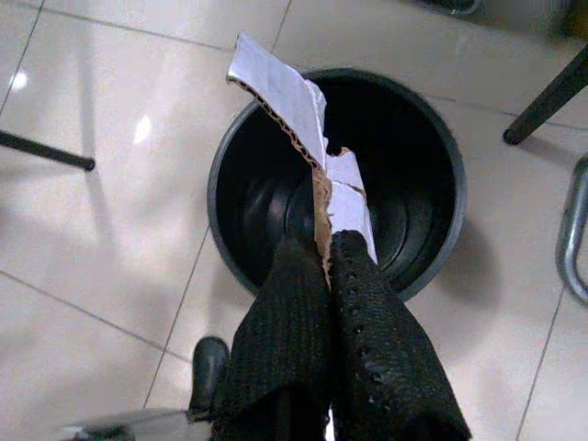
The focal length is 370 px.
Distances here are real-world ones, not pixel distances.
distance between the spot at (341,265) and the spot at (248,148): 0.40 m
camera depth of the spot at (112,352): 0.72 m
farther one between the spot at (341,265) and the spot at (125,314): the spot at (125,314)
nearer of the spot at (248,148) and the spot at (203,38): the spot at (248,148)
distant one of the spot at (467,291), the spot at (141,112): the spot at (141,112)
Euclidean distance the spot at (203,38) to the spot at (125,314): 0.56 m
